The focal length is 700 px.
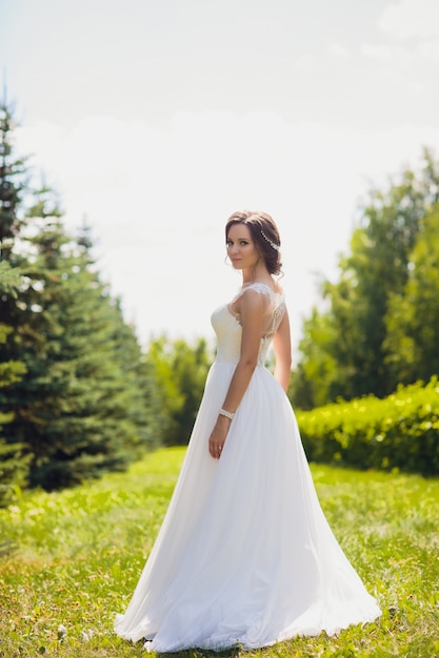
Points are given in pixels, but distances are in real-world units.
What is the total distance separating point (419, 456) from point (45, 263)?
7719 millimetres

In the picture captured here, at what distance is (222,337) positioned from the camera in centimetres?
492

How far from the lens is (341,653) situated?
3980mm

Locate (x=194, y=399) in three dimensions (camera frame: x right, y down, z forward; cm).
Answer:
(-184, 516, 5088)

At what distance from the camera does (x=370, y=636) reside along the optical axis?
4219 millimetres

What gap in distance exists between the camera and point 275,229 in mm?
4867

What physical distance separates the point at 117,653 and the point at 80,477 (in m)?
12.0

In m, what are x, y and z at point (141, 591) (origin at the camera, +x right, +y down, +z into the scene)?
(-0.54, 1.81, 4.82)

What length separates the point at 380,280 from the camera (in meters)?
34.1

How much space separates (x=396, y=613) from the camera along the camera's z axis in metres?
4.57

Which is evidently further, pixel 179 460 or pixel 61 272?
pixel 179 460

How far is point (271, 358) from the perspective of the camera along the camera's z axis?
57219mm

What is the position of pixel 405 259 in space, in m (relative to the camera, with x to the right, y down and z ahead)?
(9.20, -3.46, 34.59)

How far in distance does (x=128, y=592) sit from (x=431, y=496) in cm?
516

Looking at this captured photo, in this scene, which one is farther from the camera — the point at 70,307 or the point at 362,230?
the point at 362,230

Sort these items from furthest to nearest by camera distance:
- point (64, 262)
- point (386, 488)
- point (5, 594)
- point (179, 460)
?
point (179, 460)
point (64, 262)
point (386, 488)
point (5, 594)

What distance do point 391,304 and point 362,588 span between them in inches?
1097

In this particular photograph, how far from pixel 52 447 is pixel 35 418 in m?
0.99

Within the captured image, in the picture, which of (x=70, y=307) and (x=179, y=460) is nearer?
(x=70, y=307)

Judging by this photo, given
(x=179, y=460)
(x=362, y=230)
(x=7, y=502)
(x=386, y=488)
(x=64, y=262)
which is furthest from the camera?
(x=362, y=230)

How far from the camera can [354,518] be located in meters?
8.12

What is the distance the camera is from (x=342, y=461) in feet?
53.2

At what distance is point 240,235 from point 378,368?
30.8m
